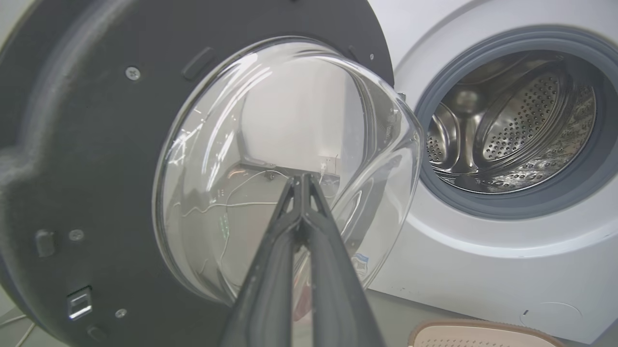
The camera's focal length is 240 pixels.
> Give me the depth of point (475, 157). (in centimetres) Leave out the unit.
77.8
> More than 23 cm between the camera and point (470, 25)? True or false?
True.
> Point (162, 116) and point (454, 303): which is further from the camera?
point (454, 303)
> How far away does point (405, 307) sit from the point where this was shot? (in centimetres) Leave out the unit.
61.9
> what depth is point (543, 220) at
(in centimetres) Leave out the unit.
43.5
> Give me the depth of point (545, 187). (in centimetres) Leave out the unit.
43.7
